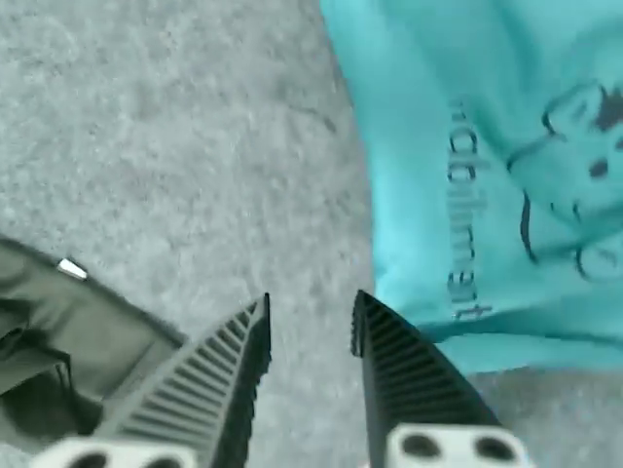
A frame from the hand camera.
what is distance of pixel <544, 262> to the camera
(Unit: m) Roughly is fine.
Pixel <544, 262> sits about 0.22 meters away.
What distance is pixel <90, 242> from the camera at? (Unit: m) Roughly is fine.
Estimated at 0.24 meters.
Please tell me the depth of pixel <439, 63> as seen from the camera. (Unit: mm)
211 millimeters or so.
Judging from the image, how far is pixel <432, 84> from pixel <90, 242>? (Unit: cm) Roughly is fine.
About 20 centimeters, straight-line.
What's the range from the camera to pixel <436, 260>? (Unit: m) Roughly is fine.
0.22 meters or so.
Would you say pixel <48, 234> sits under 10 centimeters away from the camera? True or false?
False.
